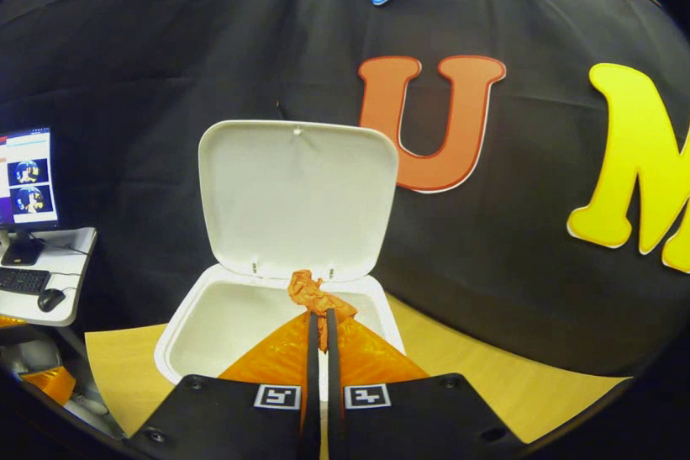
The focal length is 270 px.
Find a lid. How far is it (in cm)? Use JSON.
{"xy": [299, 177], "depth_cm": 26.4}
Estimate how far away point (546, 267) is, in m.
0.313
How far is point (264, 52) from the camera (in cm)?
73.2
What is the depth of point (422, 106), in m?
0.475
